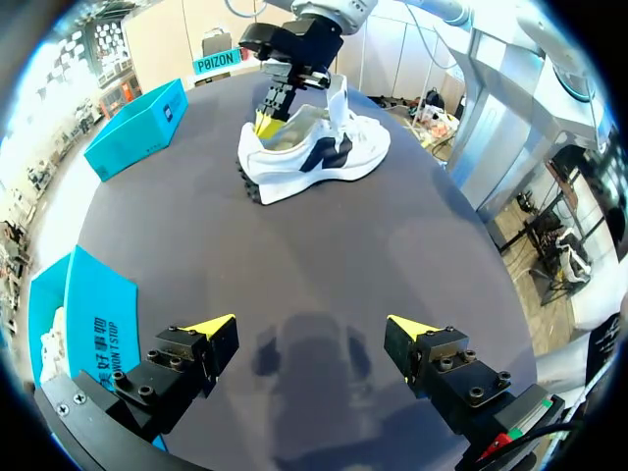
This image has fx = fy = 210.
What's the range from the camera to the surface at (298, 336)?
Answer: 9.0 inches
Give me the depth of the surface at (370, 89).
Answer: 77.0 inches
What's the distance to the surface at (244, 124) from the camera position?
Answer: 18.4 inches
Can you estimate how far the surface at (244, 124) is from the surface at (370, 89)?
Answer: 90.3 inches
Is the surface at (217, 368) nearer the camera than the surface at (412, 146), or is it the reverse?
Answer: The surface at (217, 368)
What's the z-distance of the surface at (472, 317) from the camera?
Answer: 9.0 inches
the camera and the surface at (236, 127) more than 9.3 inches apart?
Answer: Yep
